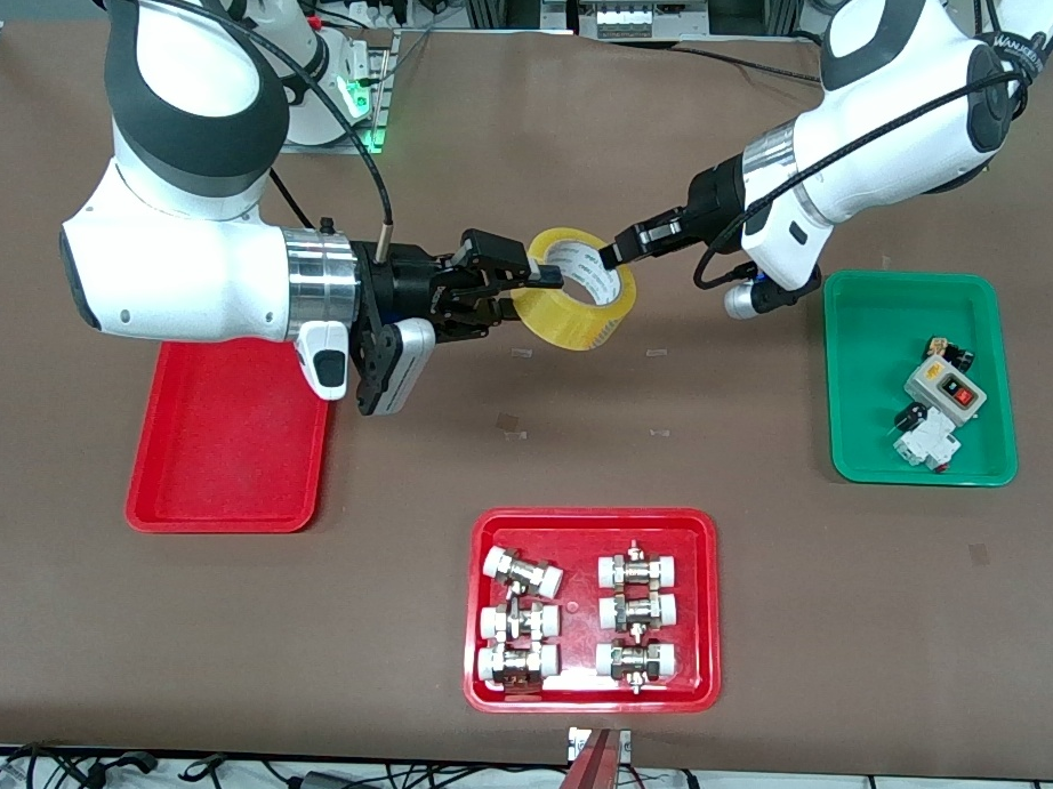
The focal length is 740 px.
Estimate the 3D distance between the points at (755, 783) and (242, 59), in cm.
95.1
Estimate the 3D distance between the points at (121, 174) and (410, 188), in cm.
76.5
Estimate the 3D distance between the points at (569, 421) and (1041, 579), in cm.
70.1
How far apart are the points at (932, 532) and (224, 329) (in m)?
0.927
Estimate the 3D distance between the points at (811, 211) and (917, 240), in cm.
74.1
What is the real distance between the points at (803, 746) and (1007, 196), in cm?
92.7
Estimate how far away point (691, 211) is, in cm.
62.1
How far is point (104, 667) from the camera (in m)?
0.996
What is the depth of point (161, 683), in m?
0.988
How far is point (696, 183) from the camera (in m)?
0.622
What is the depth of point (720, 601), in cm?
100.6
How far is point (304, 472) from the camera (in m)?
1.079
